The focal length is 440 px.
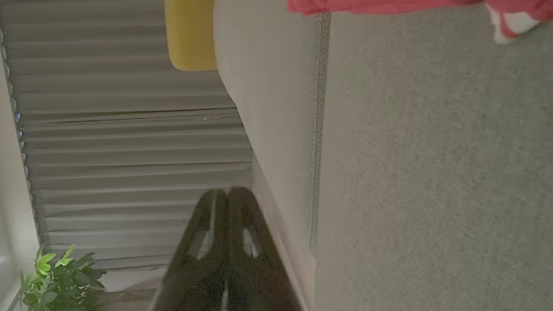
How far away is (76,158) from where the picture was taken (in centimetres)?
375.7

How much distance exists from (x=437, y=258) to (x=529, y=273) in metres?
0.054

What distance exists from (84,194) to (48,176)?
0.354m

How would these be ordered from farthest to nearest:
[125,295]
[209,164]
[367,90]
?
1. [209,164]
2. [125,295]
3. [367,90]

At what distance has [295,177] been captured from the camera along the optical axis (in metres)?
0.670

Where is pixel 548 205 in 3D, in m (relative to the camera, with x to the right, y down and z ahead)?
(0.087, 0.016, 0.151)

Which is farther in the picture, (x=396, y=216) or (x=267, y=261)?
(x=396, y=216)

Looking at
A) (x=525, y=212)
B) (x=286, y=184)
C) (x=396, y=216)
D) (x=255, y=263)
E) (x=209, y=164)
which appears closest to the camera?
(x=255, y=263)

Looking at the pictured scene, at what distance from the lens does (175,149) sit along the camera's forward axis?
3.886 metres

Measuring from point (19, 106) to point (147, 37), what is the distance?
1254 mm

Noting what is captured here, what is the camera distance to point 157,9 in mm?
3478

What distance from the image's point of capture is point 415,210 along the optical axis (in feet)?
0.748

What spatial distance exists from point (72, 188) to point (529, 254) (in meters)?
4.175

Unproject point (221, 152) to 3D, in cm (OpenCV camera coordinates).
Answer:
(-50.2, -2.8, 396.6)

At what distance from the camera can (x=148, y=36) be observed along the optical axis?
11.596 feet

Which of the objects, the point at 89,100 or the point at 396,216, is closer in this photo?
the point at 396,216

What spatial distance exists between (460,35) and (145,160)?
12.764 feet

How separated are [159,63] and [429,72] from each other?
11.914 ft

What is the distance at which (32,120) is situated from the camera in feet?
11.742

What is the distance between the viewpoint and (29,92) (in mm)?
3507

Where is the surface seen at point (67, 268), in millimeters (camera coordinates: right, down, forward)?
(-1654, 900, 3299)

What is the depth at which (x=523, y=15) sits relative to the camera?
0.150m
